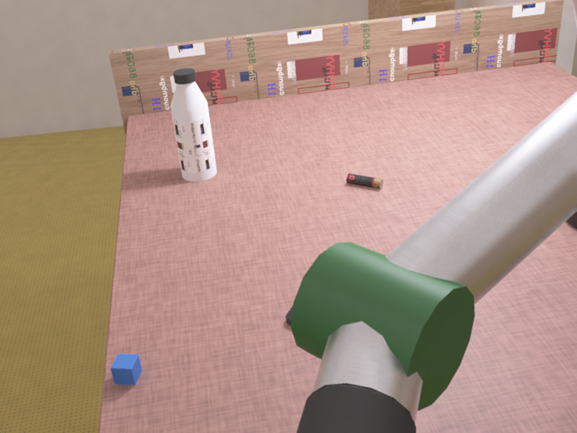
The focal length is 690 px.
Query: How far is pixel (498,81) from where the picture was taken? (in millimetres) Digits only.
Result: 1271
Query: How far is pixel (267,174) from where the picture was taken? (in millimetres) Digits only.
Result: 1008
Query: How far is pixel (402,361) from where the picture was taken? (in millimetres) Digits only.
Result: 397
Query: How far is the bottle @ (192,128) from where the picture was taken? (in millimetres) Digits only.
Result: 962
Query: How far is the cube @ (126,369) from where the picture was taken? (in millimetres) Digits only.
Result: 636
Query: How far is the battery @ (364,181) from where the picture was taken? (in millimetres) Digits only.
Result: 944
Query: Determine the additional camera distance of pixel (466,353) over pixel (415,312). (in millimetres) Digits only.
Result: 249
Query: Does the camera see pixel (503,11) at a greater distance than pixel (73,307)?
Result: no
